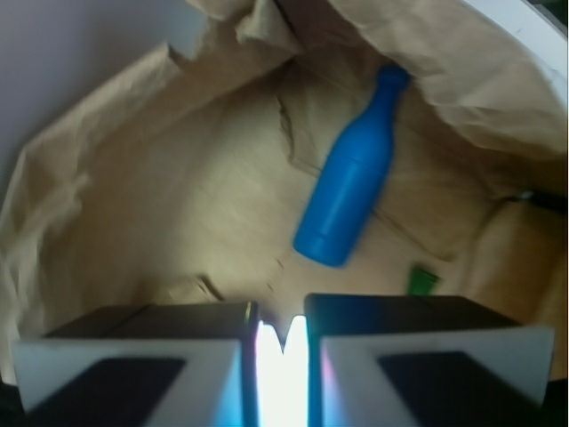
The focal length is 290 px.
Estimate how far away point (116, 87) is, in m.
0.09
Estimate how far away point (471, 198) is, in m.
0.17
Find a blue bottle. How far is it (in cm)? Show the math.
Location: (356, 168)
Opposite edges: (331, 152), (385, 176)
Apparent span = √((385 - 331)² + (176 - 152)²) = 59 px
Physical span ≈ 3.1 cm
Depth = focal length × physical span / apparent span = 290 × 3.1 / 59 = 15.2 cm
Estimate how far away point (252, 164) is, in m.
0.18
